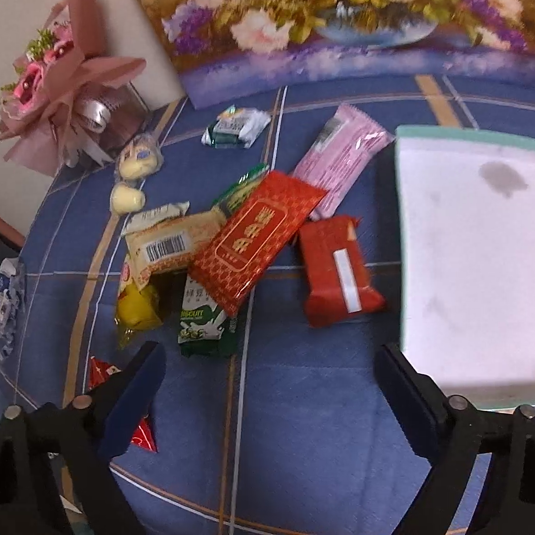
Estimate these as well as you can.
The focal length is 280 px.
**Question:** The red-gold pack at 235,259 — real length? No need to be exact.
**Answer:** 12cm

